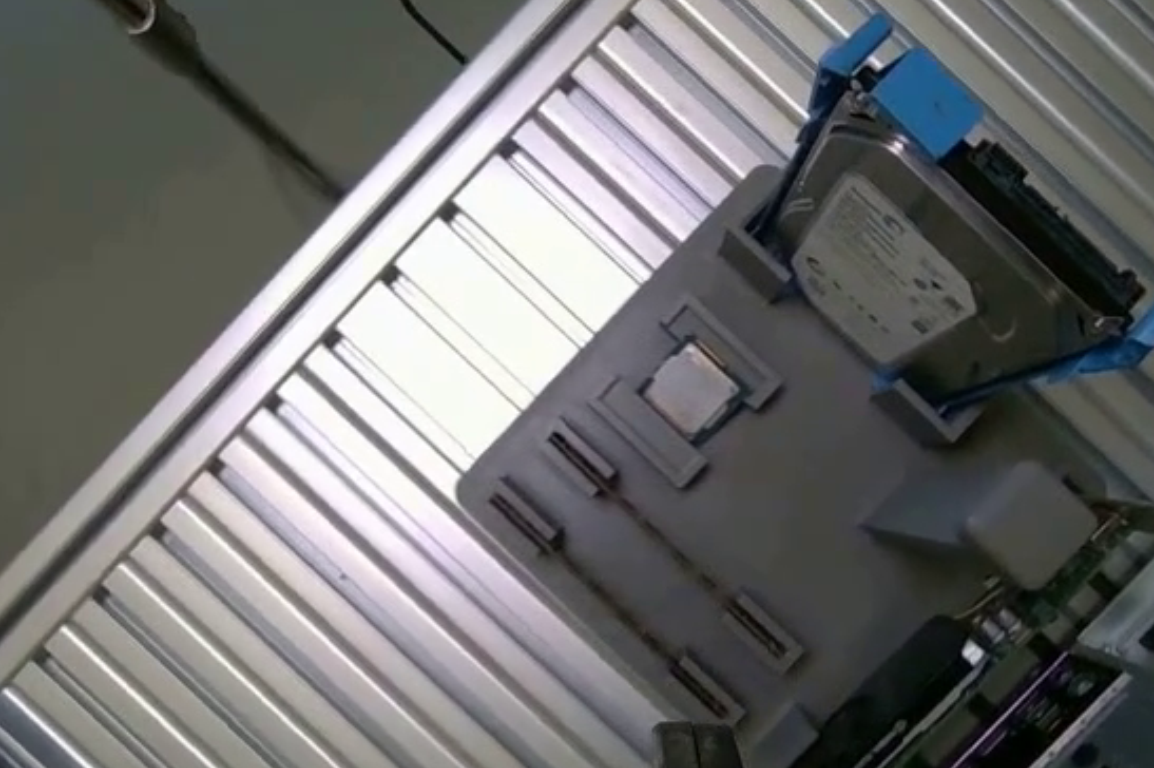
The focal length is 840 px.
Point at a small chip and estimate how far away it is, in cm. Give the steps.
Pixel: (690, 389)
Opposite edges: (664, 363), (722, 421)
Size in the image = √((722 − 664)² + (421 − 363)²) = 82 px
True size ≈ 3.6 cm
Distance from the camera = focal length × true size / size in the image = 840 × 3.6 / 82 = 36.9 cm
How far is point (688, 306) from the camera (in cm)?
35.8
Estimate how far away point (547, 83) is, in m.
0.374
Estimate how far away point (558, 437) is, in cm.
34.5
